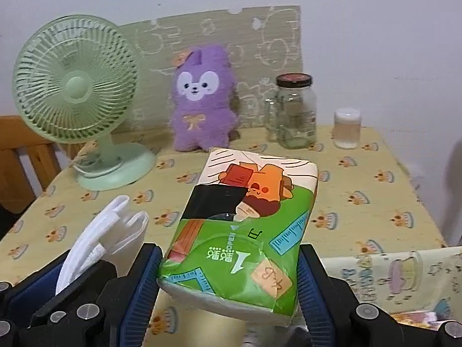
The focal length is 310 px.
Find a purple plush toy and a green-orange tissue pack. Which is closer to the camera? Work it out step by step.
Purple plush toy: at (203, 120), depth ≈ 60.0 cm
Green-orange tissue pack: at (230, 259), depth ≈ 10.9 cm
Comparison: 10.9 < 60.0
Closer to the camera: green-orange tissue pack
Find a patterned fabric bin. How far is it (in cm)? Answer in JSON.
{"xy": [445, 282], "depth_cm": 21.9}
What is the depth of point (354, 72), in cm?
62.5
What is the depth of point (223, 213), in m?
0.121
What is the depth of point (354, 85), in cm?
63.9
